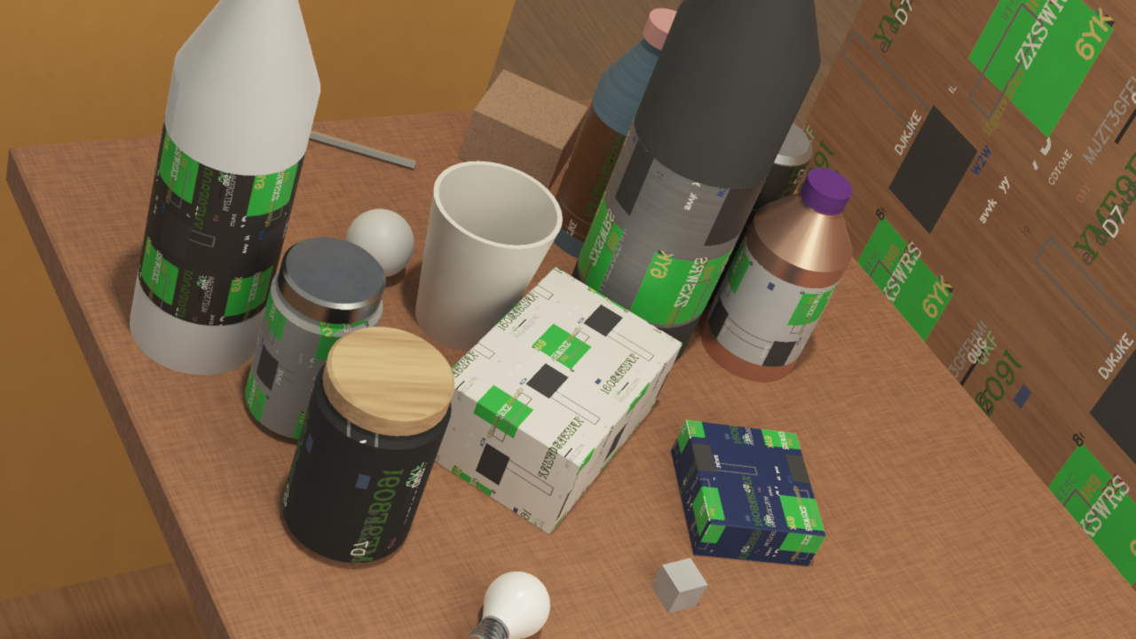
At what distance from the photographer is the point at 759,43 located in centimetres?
92.4

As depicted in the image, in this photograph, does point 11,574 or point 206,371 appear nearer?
point 206,371

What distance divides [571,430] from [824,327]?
0.996ft

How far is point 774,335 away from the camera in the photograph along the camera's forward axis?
1079mm

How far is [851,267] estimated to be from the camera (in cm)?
123.5

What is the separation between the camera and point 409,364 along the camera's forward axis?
852 mm

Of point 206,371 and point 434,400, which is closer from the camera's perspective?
point 434,400

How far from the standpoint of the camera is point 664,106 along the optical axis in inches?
38.02

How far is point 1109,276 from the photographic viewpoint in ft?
4.00

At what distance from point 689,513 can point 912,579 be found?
14.6cm

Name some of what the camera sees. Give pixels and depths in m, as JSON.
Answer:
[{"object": "cup", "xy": [474, 265], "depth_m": 0.988}]

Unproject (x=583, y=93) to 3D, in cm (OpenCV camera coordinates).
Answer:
(2.8, -40.3, 299.0)

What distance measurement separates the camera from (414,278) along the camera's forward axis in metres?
1.08

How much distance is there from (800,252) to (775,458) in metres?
0.13

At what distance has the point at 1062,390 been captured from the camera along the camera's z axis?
1.27 m

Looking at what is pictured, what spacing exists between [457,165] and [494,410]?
0.17 meters

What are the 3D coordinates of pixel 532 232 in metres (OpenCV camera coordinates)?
(-0.022, -0.054, 1.039)

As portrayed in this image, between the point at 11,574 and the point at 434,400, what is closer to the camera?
the point at 434,400
